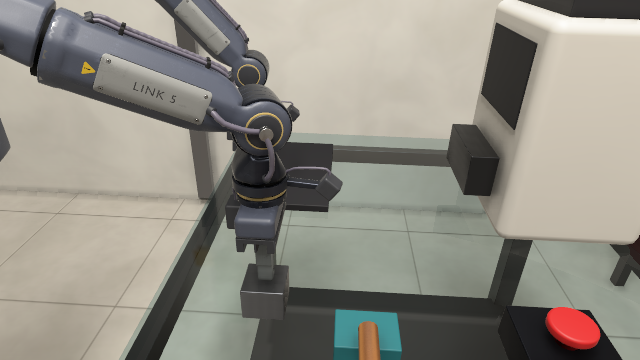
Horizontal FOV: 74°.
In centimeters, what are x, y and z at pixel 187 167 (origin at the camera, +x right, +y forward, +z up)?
(-70.0, 224.4, 6.6)

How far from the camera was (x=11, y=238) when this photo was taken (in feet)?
6.57

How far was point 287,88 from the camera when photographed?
200.5cm

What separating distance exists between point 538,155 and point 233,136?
494mm

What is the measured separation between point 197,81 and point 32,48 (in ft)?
0.45

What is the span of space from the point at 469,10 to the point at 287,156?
1241 mm

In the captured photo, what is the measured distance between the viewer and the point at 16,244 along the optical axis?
196.3cm

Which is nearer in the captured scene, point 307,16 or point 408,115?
point 307,16

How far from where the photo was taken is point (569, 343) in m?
0.48

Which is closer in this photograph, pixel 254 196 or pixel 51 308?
pixel 254 196

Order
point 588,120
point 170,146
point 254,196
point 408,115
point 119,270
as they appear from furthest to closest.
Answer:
point 170,146, point 408,115, point 119,270, point 588,120, point 254,196

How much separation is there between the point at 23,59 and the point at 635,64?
742 millimetres

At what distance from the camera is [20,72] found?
2045mm

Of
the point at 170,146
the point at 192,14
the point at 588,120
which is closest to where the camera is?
the point at 588,120

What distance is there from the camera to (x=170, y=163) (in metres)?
2.24

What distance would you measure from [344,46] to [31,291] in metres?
1.65

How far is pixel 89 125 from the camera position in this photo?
2159 millimetres

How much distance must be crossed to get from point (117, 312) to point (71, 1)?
135.6 centimetres

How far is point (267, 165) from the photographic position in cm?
48.0

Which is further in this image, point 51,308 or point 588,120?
point 51,308

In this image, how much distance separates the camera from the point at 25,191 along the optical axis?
93.50 inches

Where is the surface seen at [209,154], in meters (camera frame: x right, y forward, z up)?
(-0.561, 2.157, 0.130)

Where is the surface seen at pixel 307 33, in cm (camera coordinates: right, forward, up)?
(-5.5, 187.9, 64.8)
